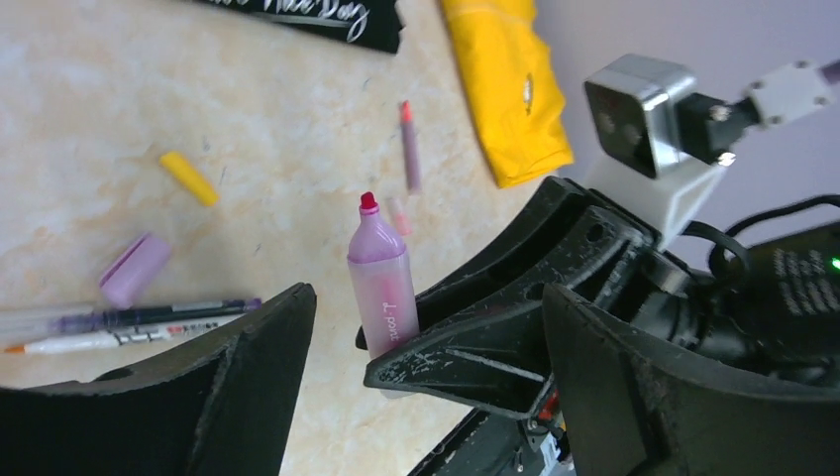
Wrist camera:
How wide is the purple cap at column 135, row 268, so I know how far to open the claw?
Answer: 0.022 m
Checking: how far is the yellow cap at column 176, row 164 from the purple cap at column 135, row 268?
Answer: 0.075 m
I'd like to know which is nearer the camera: the purple cap at column 135, row 268 or the yellow cap at column 176, row 164.
Answer: the purple cap
